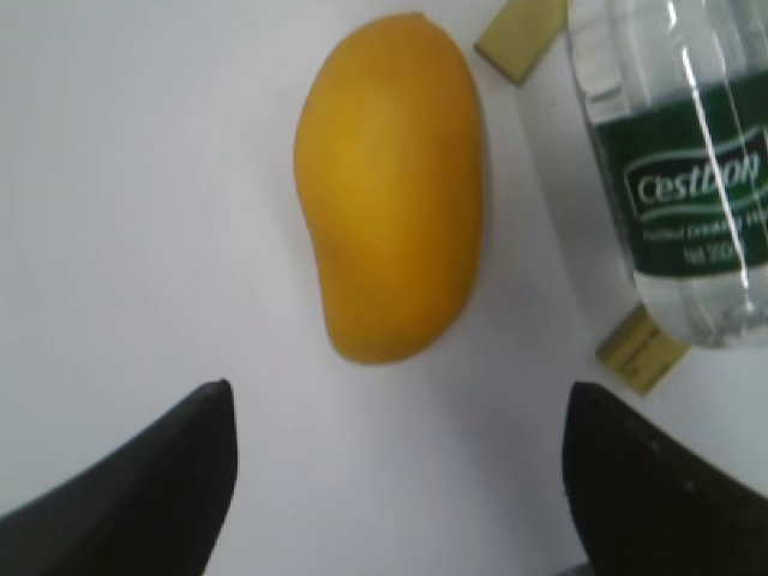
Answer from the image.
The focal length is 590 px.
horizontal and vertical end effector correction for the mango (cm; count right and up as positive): 0, 3
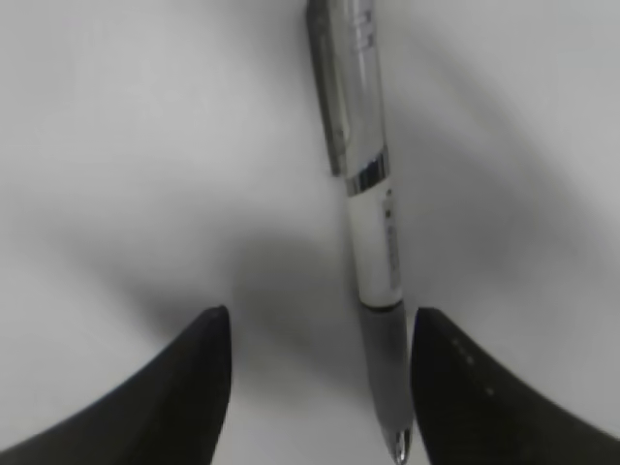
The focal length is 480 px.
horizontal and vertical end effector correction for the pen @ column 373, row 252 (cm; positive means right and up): 1, 2
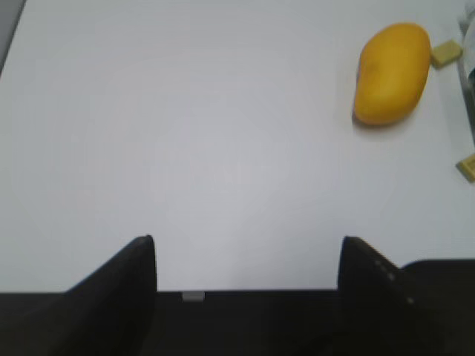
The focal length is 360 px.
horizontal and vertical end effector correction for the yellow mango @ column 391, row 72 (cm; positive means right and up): 14, 3
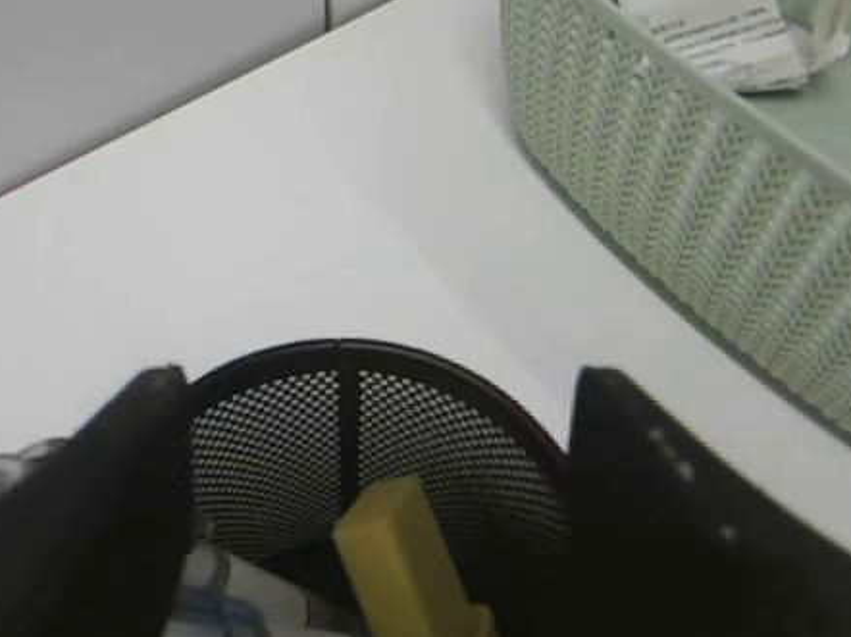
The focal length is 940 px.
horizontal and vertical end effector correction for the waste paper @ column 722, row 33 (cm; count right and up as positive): 12, 0
